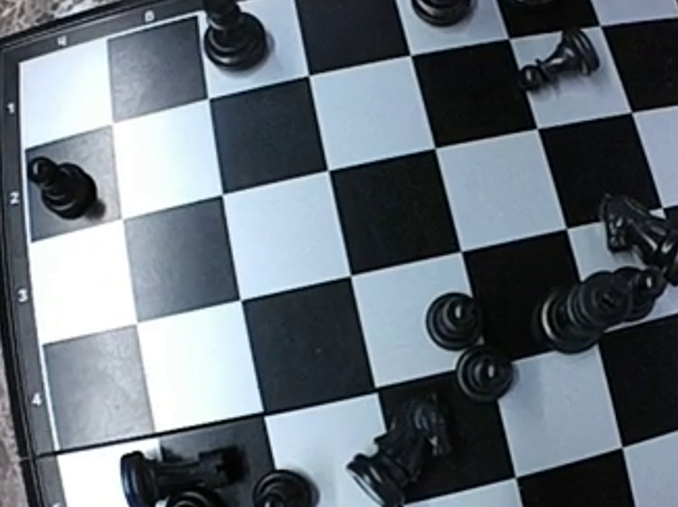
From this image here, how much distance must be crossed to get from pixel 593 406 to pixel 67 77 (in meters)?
0.19

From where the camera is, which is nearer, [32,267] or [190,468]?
[190,468]

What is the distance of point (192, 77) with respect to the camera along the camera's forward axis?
0.21 m

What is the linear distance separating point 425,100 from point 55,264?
122 millimetres

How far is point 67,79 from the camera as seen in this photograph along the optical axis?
0.718 ft

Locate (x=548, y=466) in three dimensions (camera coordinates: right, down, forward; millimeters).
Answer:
(56, 58, 183)

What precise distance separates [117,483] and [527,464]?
115 mm

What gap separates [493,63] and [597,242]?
63mm

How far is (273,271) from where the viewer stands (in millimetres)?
200

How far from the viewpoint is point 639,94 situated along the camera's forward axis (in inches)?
8.08

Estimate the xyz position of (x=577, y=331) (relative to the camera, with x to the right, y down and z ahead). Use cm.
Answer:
(6.0, 2.0, 17.1)

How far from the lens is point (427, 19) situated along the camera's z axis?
0.21m

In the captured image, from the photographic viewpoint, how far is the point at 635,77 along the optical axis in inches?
8.14

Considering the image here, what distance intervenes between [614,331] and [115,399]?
0.14 meters

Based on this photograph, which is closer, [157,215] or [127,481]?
[127,481]

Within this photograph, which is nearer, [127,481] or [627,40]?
[127,481]

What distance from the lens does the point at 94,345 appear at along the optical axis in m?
0.20

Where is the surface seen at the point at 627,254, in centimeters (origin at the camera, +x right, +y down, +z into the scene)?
(8.3, 0.0, 19.4)

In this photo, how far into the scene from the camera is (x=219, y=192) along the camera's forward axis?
0.21 meters

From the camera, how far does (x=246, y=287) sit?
20.0 cm

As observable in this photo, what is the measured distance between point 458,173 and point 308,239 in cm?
4.7
